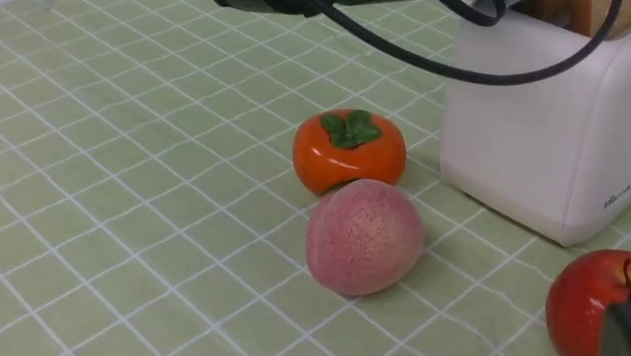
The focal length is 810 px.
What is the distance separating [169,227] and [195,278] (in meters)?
0.062

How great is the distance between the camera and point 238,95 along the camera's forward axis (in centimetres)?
77.3

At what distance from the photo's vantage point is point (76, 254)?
603 mm

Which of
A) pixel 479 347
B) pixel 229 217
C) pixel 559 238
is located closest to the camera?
pixel 479 347

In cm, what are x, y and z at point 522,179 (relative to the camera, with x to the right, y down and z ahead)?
(14.4, 0.1, 56.3)

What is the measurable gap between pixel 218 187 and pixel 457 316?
0.744 ft

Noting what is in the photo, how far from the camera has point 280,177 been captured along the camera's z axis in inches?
26.31

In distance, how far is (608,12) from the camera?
1.622 ft

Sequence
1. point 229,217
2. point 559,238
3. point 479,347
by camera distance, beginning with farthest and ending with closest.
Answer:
point 229,217
point 559,238
point 479,347

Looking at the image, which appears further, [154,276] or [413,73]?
[413,73]

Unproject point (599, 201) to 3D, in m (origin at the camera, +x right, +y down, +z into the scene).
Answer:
(0.191, 0.016, 0.548)

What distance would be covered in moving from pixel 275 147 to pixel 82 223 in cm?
17.2

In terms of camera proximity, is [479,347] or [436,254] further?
[436,254]

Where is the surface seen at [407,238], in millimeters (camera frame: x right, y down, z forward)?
(59, 39, 527)

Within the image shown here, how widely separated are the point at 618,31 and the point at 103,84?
0.486 m

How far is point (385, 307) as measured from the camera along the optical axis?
54.8cm

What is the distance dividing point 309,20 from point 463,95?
359mm

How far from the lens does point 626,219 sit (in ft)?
1.999

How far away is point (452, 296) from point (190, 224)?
20.6 centimetres

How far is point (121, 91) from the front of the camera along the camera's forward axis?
0.786 m

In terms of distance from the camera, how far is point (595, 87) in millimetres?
490

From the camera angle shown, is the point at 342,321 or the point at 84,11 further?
the point at 84,11

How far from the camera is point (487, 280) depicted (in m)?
0.565
